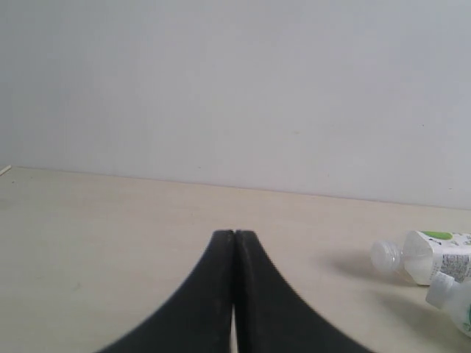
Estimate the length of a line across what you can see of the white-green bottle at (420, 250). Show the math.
True size: about 7.0 cm
Endpoints: (420, 231), (420, 284)
Apparent size = 284 - 231 = 53 px
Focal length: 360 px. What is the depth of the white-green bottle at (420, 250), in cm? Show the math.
Distance = focal length * true size / apparent size = 360 * 7.0 / 53 = 47.5 cm
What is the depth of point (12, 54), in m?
0.609
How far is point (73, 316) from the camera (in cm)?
38.1
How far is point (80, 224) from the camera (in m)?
0.540
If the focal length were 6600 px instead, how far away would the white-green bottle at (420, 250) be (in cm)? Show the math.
Distance = focal length * true size / apparent size = 6600 * 7.0 / 53 = 871.7 cm
